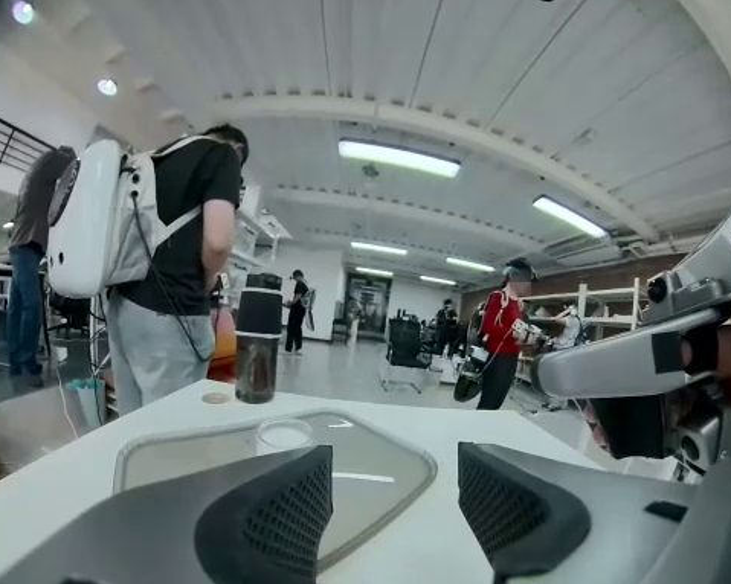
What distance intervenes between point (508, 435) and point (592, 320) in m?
3.933

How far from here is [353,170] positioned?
3.158 metres

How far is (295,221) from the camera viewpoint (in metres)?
5.118

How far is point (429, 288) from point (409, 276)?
50.3 cm

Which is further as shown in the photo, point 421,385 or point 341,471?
point 421,385

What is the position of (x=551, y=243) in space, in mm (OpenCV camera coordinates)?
(3438, -1055, 3567)

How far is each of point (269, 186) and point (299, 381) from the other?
316.8 centimetres

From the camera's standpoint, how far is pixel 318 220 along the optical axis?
4.957 meters

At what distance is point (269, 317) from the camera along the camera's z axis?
43.0 centimetres

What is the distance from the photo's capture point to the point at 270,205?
4215mm

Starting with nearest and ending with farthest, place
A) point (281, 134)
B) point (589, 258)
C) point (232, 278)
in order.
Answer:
point (232, 278), point (281, 134), point (589, 258)

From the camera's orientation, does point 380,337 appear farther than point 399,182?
Yes

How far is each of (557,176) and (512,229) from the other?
6.464 feet

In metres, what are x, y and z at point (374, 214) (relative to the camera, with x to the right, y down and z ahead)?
(0.149, -1.437, 4.249)

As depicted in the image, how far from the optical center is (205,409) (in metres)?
0.341

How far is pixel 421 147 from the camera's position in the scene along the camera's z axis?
242.3cm

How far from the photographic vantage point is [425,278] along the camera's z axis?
192.23 inches

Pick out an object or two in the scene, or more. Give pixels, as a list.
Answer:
- person (171, 272)
